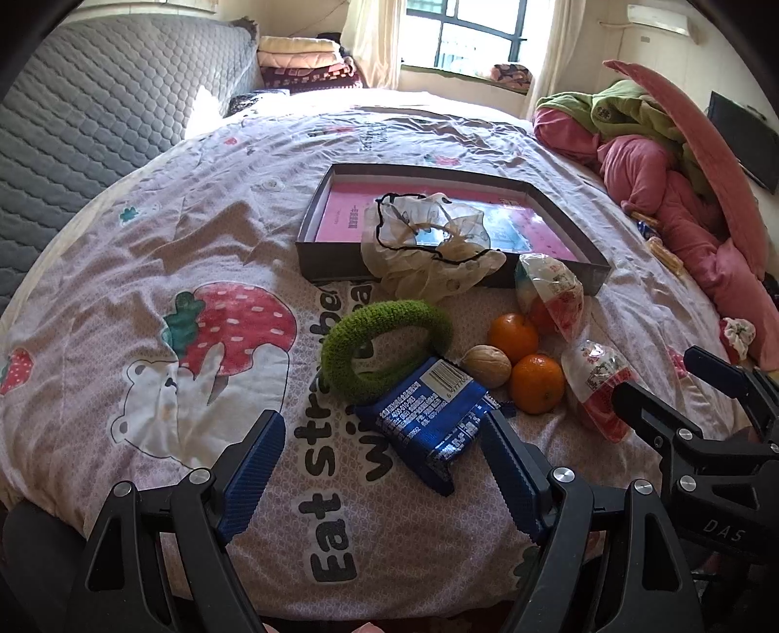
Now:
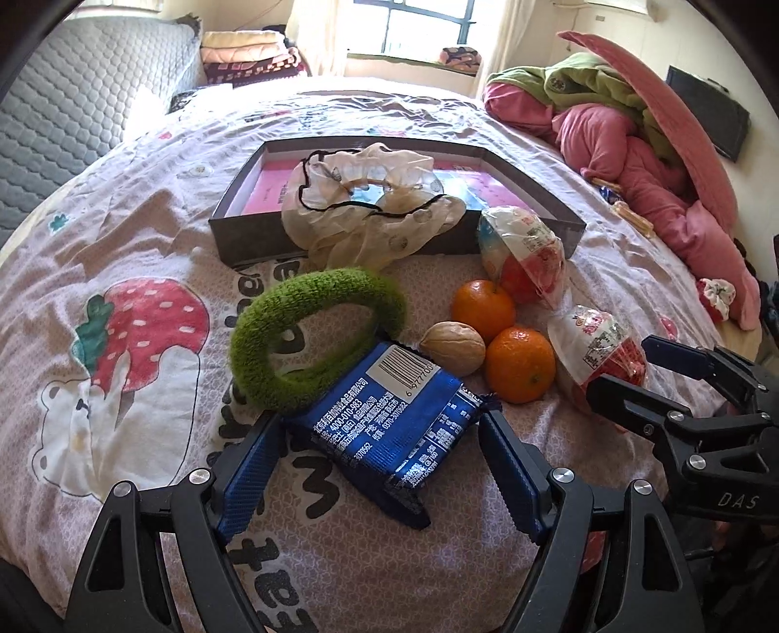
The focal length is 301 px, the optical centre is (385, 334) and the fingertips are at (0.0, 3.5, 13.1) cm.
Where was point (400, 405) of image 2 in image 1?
[442, 403]
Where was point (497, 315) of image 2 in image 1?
[523, 344]
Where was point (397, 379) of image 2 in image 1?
[441, 384]
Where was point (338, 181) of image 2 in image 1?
[406, 223]
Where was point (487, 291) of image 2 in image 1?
[517, 324]
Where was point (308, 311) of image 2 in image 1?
[385, 330]
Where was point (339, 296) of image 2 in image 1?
[407, 321]
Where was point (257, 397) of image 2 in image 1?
[340, 387]
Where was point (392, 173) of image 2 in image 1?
[450, 223]
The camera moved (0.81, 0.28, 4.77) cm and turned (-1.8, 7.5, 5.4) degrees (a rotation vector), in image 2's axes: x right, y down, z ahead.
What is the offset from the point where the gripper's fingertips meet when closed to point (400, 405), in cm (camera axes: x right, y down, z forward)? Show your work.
Match in image 1: (442, 403)
Lens distortion: small
Corrected for the turn = (442, 403) rotated by (1.8, -7.5, -5.4) degrees = (407, 388)
Shift in y = 388 - 405 = -17 px
Pixels from centre = 388 - 334 = 54 px
Depth = (focal length * move down - pixels from centre * move ahead) / shift = (301 * 0.28 - 54 * 4.77) / (-17) = (84.28 - 257.58) / (-17) = -173.3 / (-17) = 10.2 cm
Right of the camera = (x - centre x) * depth / focal length = (400 - 385) * 10.2 / 301 = 0.5 cm
Down from the camera = (y - centre y) * depth / focal length = (405 - 334) * 10.2 / 301 = 2.4 cm
From the fingertips = (right, down, depth) - fingertips = (0.5, 2.4, 10.2) - (0.0, 3.5, 13.1) = (0.5, -1.1, -2.9) cm
If I closed now, would that point be between the fingertips? maybe
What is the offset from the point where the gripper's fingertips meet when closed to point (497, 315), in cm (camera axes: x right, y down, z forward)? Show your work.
Match in image 1: (523, 344)
Lens distortion: too large to triangulate
Estimated depth ≈ 15.6 cm
Right of the camera ≈ 6.1 cm
Down from the camera ≈ -1.0 cm
From the fingertips = (right, down, depth) - fingertips = (6.1, -1.0, 15.6) - (0.0, 3.5, 13.1) = (6.1, -4.5, 2.5) cm
If I closed now, would that point be between the fingertips? no
